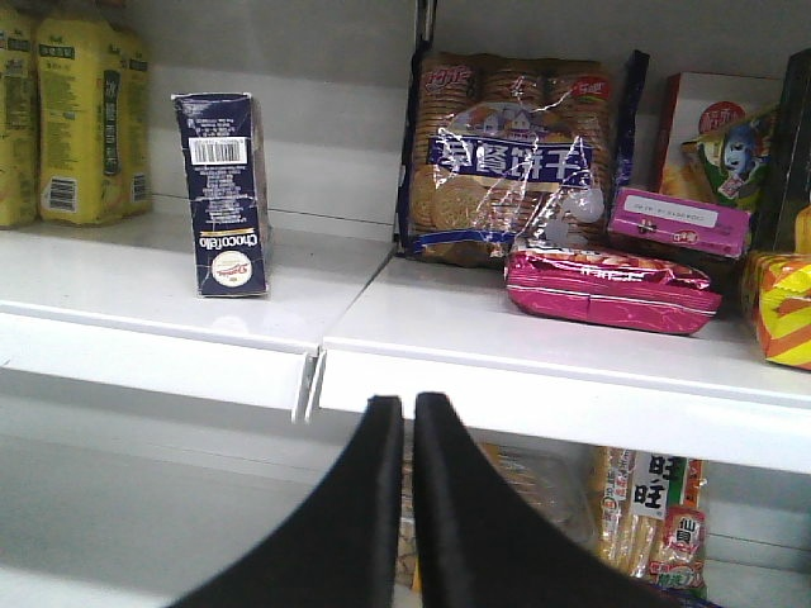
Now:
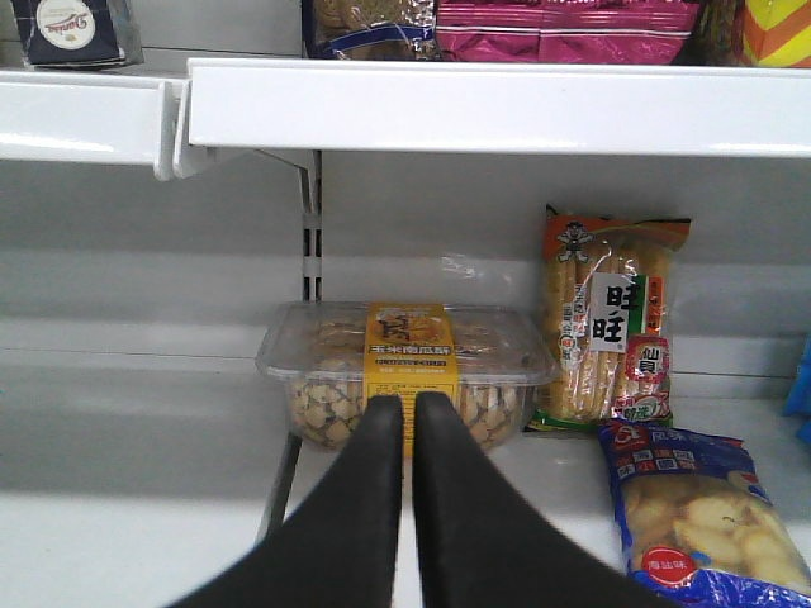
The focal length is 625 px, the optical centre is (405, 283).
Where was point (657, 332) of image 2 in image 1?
[694, 504]
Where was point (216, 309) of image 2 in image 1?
[295, 427]
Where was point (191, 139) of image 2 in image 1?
[321, 404]
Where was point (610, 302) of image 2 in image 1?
[652, 470]
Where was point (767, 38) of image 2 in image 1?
[773, 344]
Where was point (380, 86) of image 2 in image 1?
[460, 381]
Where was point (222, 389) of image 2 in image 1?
[293, 500]
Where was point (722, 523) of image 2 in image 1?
out of view
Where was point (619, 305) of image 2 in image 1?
[660, 474]
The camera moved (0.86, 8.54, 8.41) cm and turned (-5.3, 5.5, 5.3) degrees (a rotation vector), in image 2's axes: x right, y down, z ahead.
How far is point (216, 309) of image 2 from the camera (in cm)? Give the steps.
Same point in image 1: (295, 427)
Lens distortion: small
Corrected for the turn = (295, 427) rotated by (5.3, -5.5, -5.3) degrees = (246, 382)
Disparity in y = 382 - 309 = 73 px
Pixels from centre = 382 - 283 = 99 px
Depth = (focal length · move down - pixels from centre · move ahead) / disparity = (625 · 8.54 - 99 · 8.41) / 73 = (5337.5 - 832.59) / 73 = 4504.91 / 73 = 61.7 cm
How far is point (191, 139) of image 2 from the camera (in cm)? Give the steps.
Same point in image 1: (321, 404)
Lens distortion: small
Corrected for the turn = (321, 404) rotated by (5.3, -5.5, -5.3) degrees = (270, 356)
Disparity in y = 356 - 139 = 217 px
Pixels from centre = 356 - 283 = 73 px
Depth = (focal length · move down - pixels from centre · move ahead) / disparity = (625 · 8.54 - 73 · 8.41) / 217 = (5337.5 - 613.93) / 217 = 4723.57 / 217 = 21.8 cm
